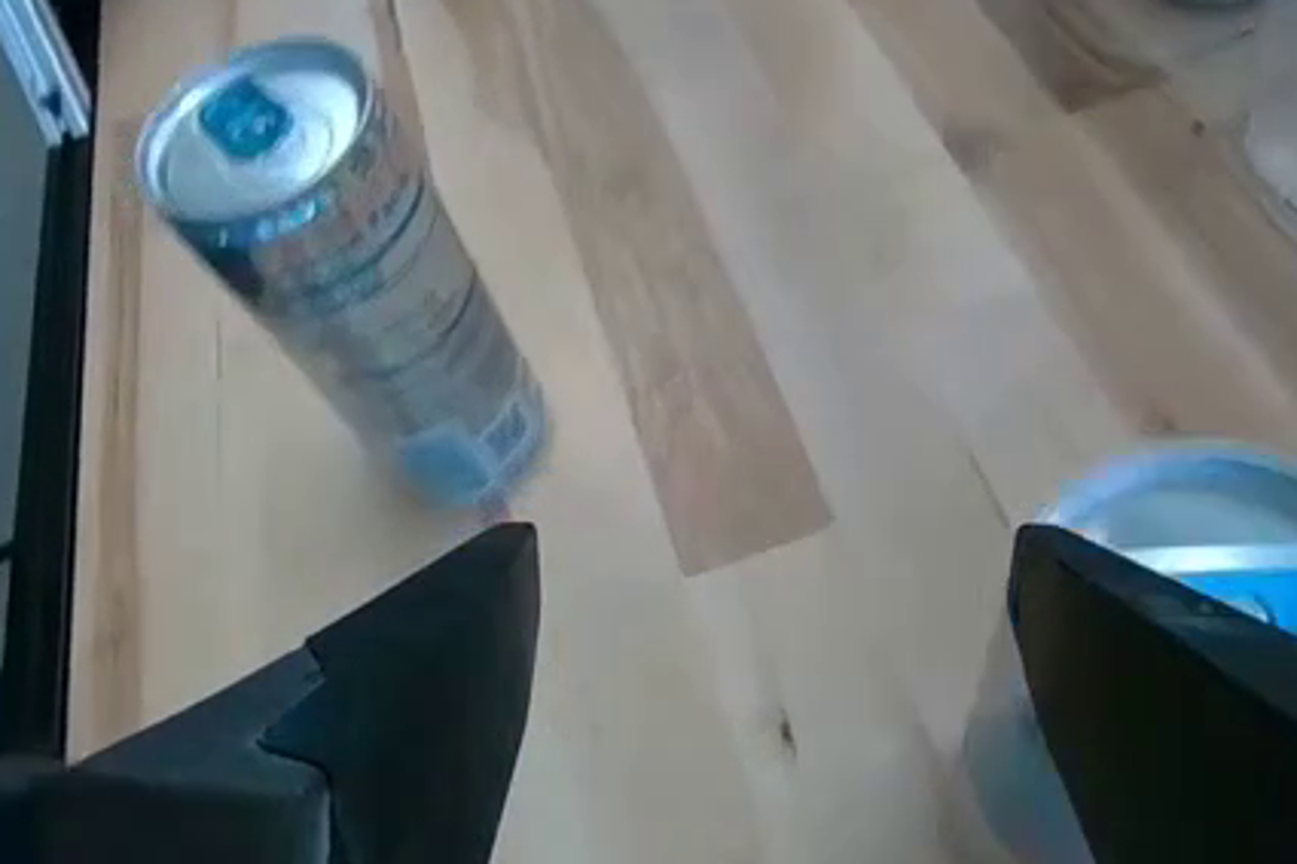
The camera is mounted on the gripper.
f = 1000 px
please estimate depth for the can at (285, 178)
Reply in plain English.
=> The can at (285, 178) lies at roughly 7.7 in from the camera.
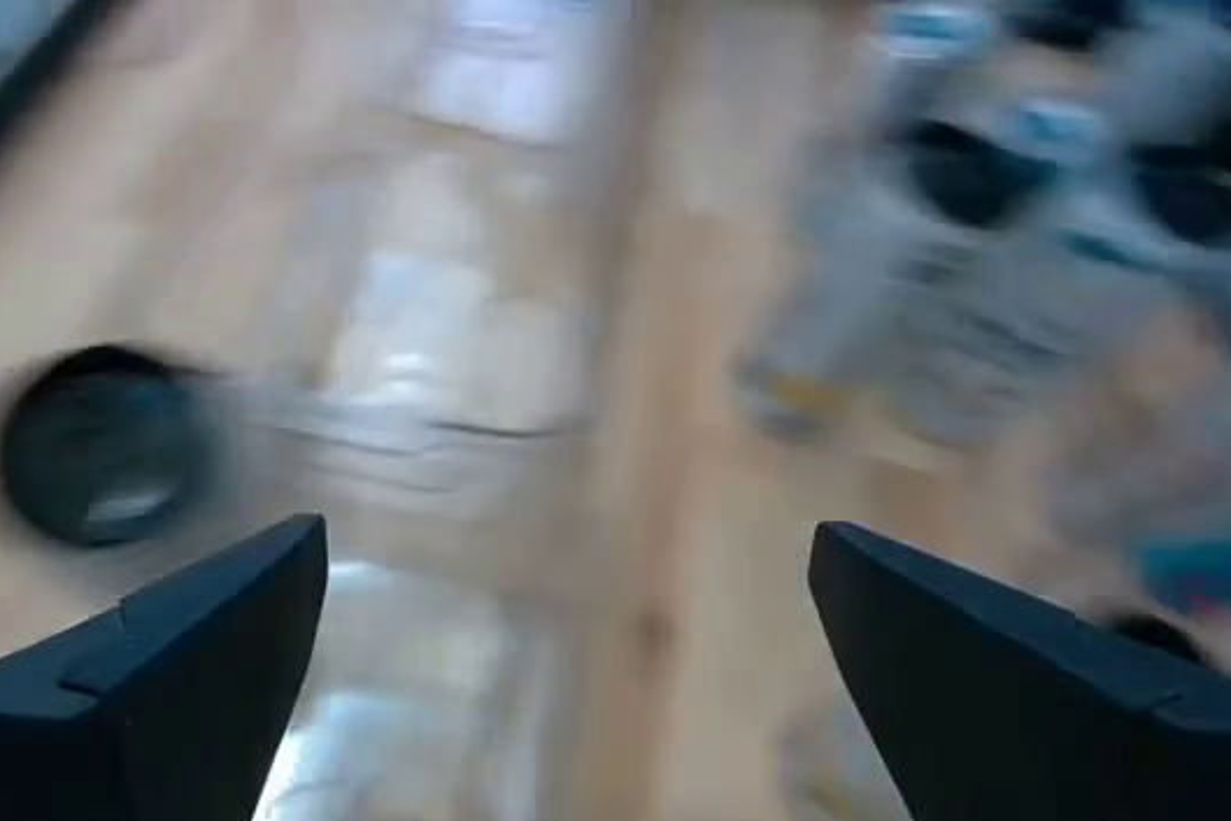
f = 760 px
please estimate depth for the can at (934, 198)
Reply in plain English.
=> The can at (934, 198) lies at roughly 10.3 in from the camera.
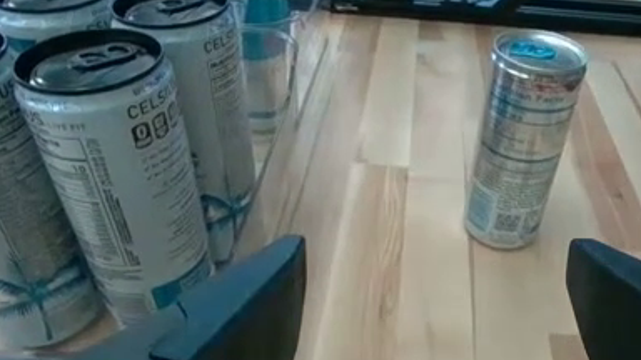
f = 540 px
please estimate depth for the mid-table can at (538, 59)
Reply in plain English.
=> The mid-table can at (538, 59) lies at roughly 11.7 in from the camera.
